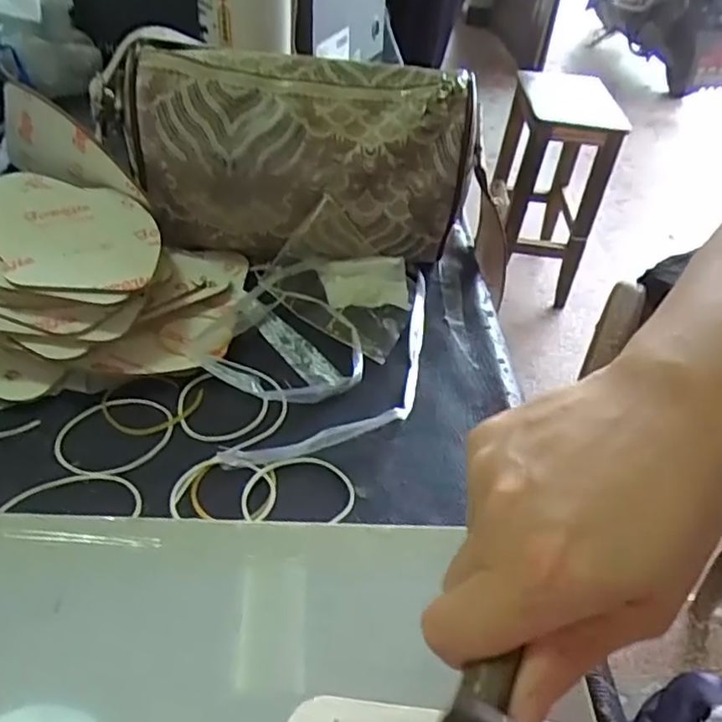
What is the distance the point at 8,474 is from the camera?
33.7 centimetres

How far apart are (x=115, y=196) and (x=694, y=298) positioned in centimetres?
35.5

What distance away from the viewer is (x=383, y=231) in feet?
1.517

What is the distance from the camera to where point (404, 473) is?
361mm

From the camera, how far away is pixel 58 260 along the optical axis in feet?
1.228

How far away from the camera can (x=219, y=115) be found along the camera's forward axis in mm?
425

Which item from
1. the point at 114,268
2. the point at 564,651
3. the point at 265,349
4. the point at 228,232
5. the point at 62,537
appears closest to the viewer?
the point at 564,651

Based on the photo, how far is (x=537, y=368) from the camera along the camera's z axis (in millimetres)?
1607

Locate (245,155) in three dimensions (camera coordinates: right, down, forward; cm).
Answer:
(-7.3, -13.1, 42.2)

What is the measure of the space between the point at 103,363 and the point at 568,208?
188.2cm

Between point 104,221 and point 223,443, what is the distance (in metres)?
0.165

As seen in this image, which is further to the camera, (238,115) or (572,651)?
(238,115)

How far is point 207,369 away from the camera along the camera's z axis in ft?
1.291

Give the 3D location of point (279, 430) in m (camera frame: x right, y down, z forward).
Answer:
(-0.047, 0.040, 0.378)

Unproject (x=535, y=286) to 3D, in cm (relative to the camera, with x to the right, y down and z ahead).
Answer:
(49.8, -21.4, 189.0)

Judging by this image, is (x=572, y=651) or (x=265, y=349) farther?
(x=265, y=349)

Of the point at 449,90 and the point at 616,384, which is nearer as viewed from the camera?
the point at 616,384

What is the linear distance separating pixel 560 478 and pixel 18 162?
0.480 m

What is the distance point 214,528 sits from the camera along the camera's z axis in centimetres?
30.0

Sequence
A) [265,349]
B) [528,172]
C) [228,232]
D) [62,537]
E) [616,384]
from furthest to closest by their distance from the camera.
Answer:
[528,172]
[228,232]
[265,349]
[62,537]
[616,384]

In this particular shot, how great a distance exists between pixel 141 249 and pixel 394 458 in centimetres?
19.8

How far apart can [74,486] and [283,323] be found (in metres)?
0.165

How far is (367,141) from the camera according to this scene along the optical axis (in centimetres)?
43.3
